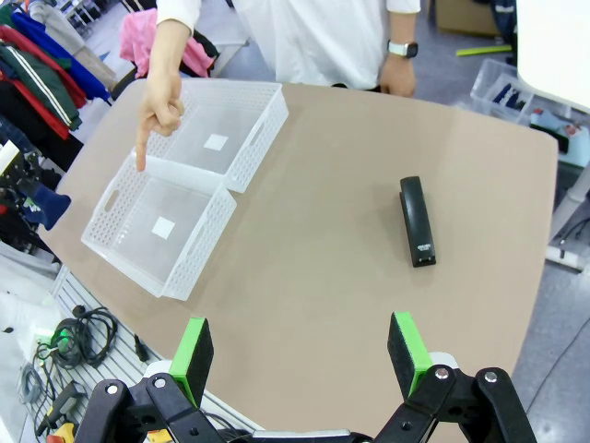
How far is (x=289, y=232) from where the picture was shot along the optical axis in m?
0.529

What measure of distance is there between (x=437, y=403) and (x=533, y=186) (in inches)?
19.04

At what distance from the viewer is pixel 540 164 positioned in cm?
42.7

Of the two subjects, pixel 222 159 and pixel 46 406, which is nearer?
pixel 222 159

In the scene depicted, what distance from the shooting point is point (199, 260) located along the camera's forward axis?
0.536 meters

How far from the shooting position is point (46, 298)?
0.875 meters

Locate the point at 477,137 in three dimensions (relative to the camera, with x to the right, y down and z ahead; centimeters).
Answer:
(30.1, -15.1, 48.4)

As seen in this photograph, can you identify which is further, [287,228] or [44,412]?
[44,412]

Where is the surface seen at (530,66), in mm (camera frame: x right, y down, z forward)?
(479, -329, 503)

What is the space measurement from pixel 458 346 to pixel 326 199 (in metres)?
0.297

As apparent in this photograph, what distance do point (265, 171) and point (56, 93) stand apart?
1670mm

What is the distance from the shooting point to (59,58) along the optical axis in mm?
1405

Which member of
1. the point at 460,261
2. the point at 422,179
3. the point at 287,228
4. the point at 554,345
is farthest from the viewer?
the point at 554,345

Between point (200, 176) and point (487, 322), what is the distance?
501 millimetres

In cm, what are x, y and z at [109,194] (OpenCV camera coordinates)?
(-39.2, -7.2, 62.8)

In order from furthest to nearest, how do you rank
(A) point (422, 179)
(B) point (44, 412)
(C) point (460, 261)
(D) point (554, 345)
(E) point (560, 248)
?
(E) point (560, 248)
(D) point (554, 345)
(B) point (44, 412)
(A) point (422, 179)
(C) point (460, 261)

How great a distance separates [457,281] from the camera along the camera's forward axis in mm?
412

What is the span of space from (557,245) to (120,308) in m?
1.617

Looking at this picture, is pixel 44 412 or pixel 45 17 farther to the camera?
pixel 45 17

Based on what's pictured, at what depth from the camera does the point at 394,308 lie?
0.427 m

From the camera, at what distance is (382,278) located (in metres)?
0.450

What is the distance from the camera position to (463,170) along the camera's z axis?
0.471m

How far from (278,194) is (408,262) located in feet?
0.803
